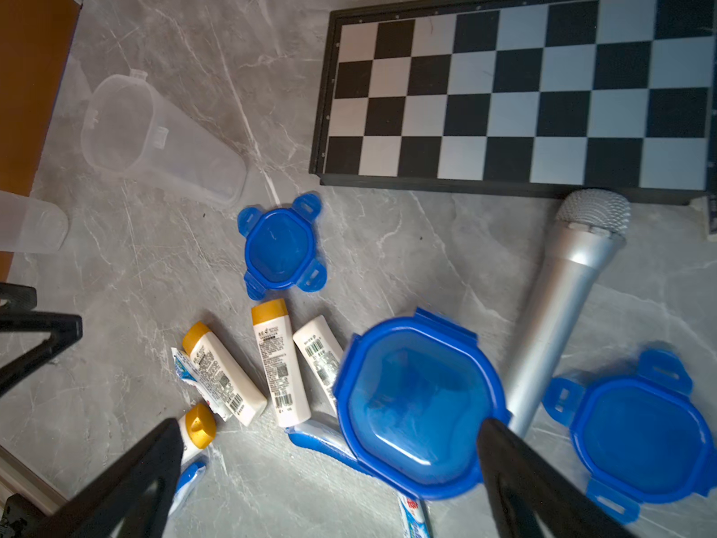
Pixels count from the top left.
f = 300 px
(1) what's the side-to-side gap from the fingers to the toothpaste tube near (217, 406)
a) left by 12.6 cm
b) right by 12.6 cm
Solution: a)
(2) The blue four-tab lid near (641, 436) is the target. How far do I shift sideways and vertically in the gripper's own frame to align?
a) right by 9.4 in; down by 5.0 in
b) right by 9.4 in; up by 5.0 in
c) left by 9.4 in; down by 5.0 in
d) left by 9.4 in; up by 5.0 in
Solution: a)
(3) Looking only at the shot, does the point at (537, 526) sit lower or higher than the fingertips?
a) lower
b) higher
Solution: a)
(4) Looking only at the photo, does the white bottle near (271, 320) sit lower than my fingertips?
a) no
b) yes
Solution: a)
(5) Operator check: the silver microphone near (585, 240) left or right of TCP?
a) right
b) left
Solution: a)
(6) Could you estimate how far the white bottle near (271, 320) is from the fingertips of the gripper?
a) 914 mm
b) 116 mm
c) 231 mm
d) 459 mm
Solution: c)
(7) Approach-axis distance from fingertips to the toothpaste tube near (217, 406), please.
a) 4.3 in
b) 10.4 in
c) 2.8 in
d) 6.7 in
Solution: d)
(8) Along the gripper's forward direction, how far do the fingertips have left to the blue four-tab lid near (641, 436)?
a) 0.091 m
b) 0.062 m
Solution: a)
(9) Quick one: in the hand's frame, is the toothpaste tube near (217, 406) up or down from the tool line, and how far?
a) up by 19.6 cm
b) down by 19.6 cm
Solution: b)
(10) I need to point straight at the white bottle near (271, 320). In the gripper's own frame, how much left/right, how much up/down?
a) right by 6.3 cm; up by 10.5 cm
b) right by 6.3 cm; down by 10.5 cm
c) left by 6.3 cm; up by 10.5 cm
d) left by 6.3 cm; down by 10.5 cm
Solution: d)
